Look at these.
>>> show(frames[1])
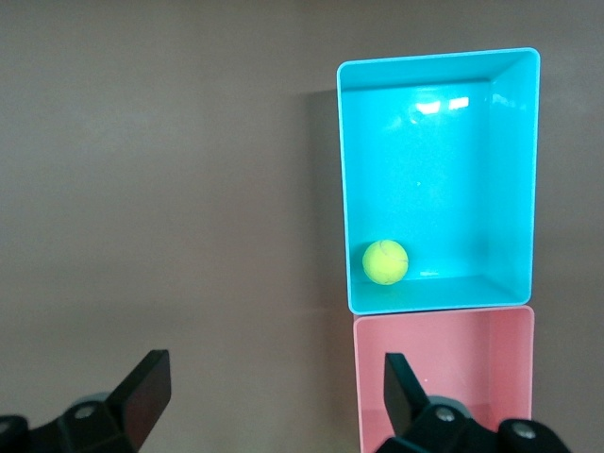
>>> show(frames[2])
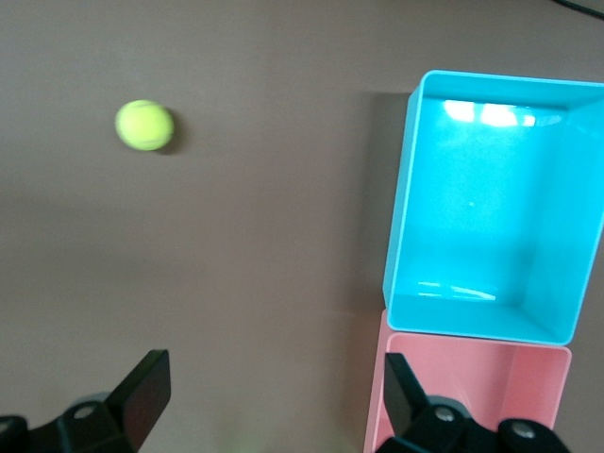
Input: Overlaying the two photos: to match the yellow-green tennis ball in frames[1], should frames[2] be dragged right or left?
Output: Right.
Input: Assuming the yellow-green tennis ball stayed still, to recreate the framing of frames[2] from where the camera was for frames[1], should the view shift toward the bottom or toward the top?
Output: Toward the bottom.
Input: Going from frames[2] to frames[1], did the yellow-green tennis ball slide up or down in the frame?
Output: Down.
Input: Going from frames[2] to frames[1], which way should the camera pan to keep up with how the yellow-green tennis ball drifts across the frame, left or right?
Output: Right.
